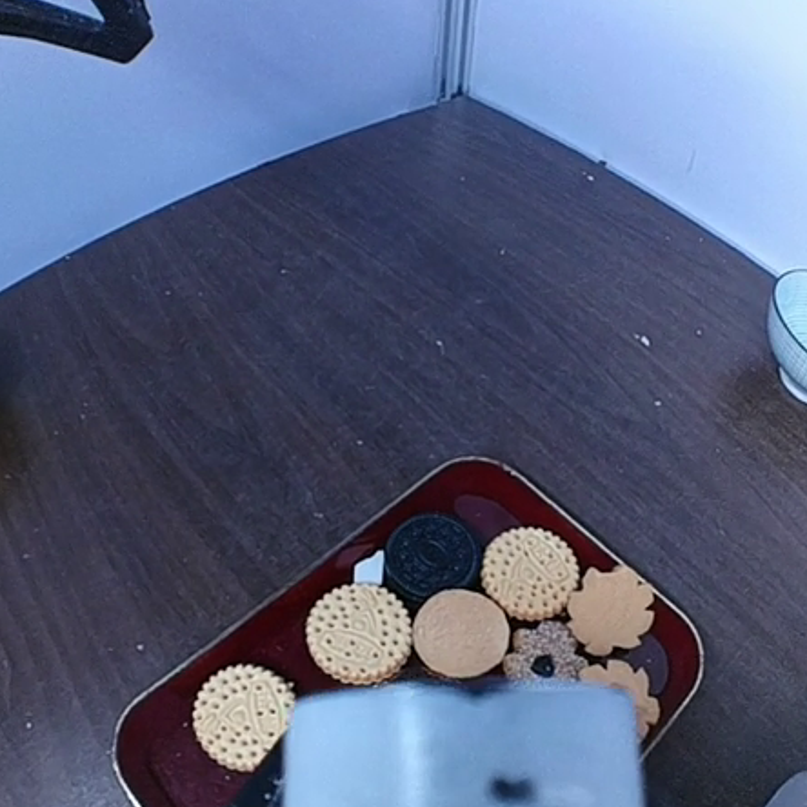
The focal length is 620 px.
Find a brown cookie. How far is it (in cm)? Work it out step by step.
Pixel: (528, 564)
Edges: (496, 538), (564, 606)
Span in pixels = sqrt((564 - 496)^2 + (606 - 538)^2) = 96 px
Actual span: about 4.7 cm
Distance from the camera = focal length * actual span / span in pixels = 620 * 4.7 / 96 = 30.4 cm
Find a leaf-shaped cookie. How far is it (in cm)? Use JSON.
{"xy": [609, 609], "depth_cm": 26.9}
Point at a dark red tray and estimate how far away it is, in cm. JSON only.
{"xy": [173, 782], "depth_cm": 22.4}
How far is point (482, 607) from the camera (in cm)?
27.2
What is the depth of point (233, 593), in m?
0.284
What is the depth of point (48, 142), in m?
0.412
